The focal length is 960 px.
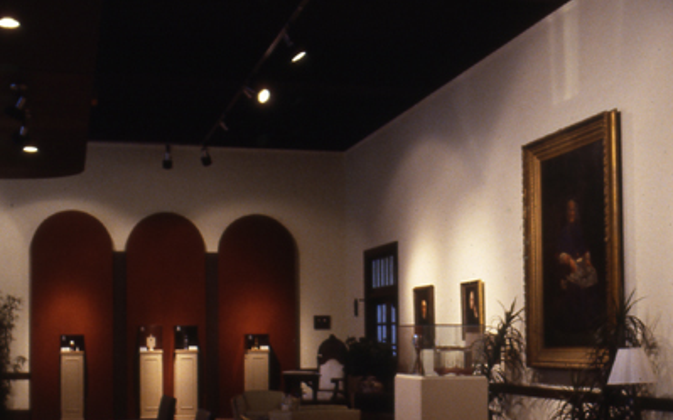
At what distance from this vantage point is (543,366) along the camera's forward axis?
10159 mm

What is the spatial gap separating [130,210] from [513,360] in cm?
880

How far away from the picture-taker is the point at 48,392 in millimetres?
16759

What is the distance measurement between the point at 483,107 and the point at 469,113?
17.7 inches

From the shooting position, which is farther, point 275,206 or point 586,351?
point 275,206

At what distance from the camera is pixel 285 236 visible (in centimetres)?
1810

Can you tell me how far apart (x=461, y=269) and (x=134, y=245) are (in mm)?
6993

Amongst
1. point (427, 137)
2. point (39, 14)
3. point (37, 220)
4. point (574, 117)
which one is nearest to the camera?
point (39, 14)

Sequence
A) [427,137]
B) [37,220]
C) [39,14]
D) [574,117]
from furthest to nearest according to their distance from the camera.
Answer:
[37,220] > [427,137] > [574,117] > [39,14]

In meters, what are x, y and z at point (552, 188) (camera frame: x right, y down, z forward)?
(2.30, -0.23, 10.18)

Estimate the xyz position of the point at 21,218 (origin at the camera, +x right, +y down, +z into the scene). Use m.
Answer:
(-5.45, 0.16, 16.94)

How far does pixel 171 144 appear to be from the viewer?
17608 mm

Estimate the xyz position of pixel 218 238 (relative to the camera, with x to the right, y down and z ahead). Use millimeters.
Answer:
(-2144, 532, 17661)

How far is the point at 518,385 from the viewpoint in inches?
425

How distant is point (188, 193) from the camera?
57.9 feet

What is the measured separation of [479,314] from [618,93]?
3778mm

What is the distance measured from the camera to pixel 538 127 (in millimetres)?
10601

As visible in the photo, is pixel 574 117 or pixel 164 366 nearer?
pixel 574 117

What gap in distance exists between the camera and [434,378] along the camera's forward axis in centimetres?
976

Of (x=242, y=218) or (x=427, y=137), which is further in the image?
(x=242, y=218)

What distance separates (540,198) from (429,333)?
6.60 ft

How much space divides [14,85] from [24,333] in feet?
25.1

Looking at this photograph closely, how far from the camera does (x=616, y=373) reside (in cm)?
765
